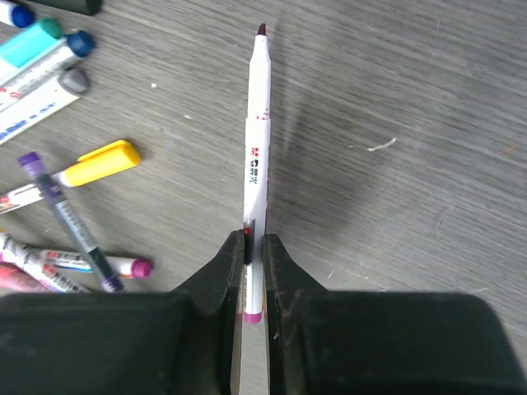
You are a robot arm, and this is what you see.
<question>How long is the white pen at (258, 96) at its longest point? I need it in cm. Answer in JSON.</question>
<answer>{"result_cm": 12.7}</answer>
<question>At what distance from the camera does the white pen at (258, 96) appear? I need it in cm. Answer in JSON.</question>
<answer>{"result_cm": 12.3}</answer>
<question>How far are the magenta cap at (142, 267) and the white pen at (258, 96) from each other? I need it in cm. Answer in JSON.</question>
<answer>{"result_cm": 11.7}</answer>
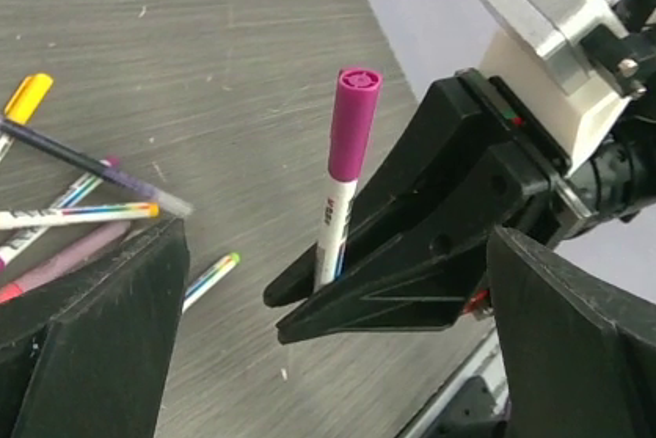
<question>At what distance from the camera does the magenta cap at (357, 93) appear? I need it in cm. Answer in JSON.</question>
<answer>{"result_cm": 16.9}</answer>
